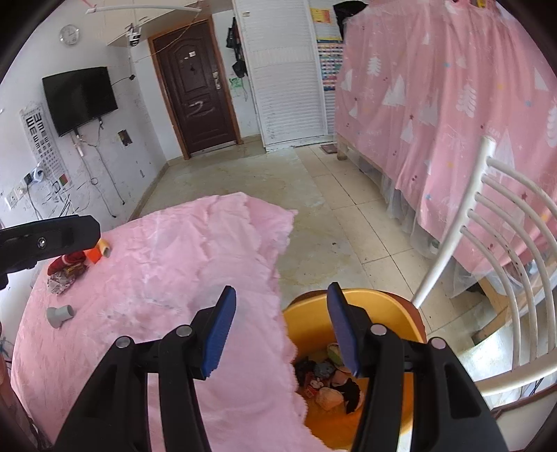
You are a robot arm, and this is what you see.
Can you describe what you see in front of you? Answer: I see a room with a table covered in a pink patterned cloth, an orange-yellow container on the floor with small items inside, a white chair, a pink curtain and a dark door at the back.
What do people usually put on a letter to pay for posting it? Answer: A postage stamp.
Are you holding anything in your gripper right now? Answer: No, my gripper is open and there is nothing between its fingers.
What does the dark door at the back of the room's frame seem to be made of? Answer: Wood, by the look of it.
How far apart, point to point, are the point at (197,106) and the yellow bin at pixel (386,316)? Answer: roughly 3.10 m
The yellow bin at pixel (386,316) — depth? Answer: roughly 0.28 m
